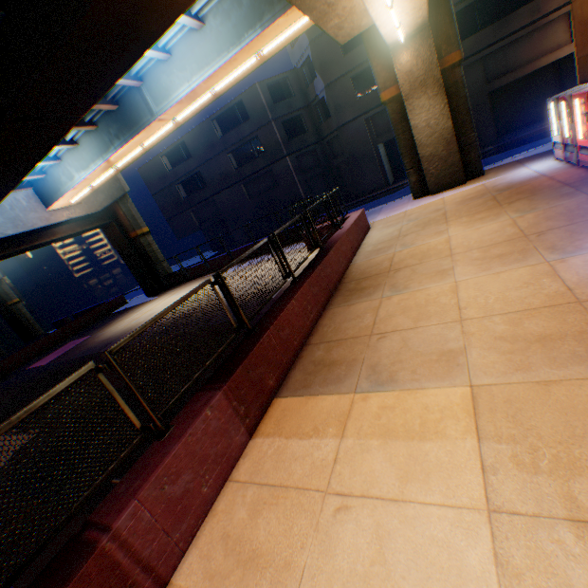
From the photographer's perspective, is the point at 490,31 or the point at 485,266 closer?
the point at 485,266

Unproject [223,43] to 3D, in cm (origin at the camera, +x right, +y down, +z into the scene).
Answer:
(-240, -855, 1048)

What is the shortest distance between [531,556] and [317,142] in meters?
30.0

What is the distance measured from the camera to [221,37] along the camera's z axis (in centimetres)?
1042

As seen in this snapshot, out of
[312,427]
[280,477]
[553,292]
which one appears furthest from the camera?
[553,292]

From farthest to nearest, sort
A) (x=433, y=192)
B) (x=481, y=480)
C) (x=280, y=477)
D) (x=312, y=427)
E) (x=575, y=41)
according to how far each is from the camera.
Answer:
(x=433, y=192)
(x=575, y=41)
(x=312, y=427)
(x=280, y=477)
(x=481, y=480)

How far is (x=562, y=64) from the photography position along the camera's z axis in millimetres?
19856

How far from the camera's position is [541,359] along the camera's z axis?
360cm

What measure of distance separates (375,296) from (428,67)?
1092 cm

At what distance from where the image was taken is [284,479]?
3630 millimetres

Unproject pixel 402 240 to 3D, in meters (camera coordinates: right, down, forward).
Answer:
(3.60, -1.76, 10.04)

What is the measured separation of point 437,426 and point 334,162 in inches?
1093

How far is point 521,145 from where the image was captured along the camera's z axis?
18.0 m

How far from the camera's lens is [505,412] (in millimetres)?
3207

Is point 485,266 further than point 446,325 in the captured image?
Yes

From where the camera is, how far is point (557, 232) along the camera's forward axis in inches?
242

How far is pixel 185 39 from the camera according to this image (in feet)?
35.7

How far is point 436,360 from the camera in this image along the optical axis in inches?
171

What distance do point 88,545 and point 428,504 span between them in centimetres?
309

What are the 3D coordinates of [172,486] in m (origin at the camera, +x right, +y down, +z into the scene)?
(-1.35, 2.15, 3.35)

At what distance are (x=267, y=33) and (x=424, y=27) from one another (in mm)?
6229

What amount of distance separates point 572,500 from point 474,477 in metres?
0.67

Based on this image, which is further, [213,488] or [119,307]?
[119,307]
